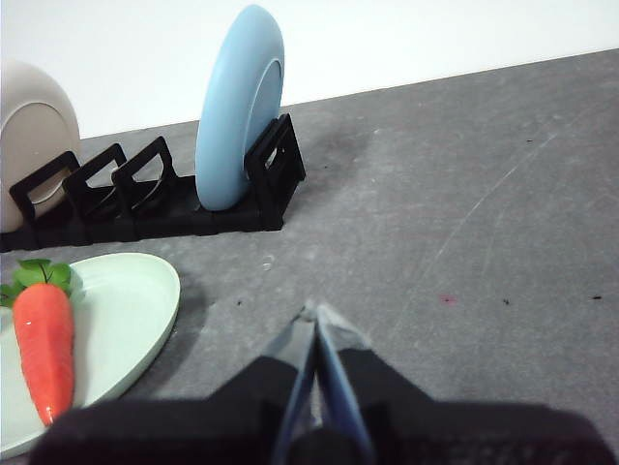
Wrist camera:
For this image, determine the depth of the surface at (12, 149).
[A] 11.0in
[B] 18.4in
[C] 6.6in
[B] 18.4in
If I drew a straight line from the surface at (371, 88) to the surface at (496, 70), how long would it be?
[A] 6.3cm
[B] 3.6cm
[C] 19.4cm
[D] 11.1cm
[C] 19.4cm
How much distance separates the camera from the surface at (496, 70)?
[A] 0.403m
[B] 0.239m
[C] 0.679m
[C] 0.679m
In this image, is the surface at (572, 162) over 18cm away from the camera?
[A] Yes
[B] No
[A] Yes
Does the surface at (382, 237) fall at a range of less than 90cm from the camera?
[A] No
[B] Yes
[B] Yes
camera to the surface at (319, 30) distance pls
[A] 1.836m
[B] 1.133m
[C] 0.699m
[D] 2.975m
[C] 0.699m
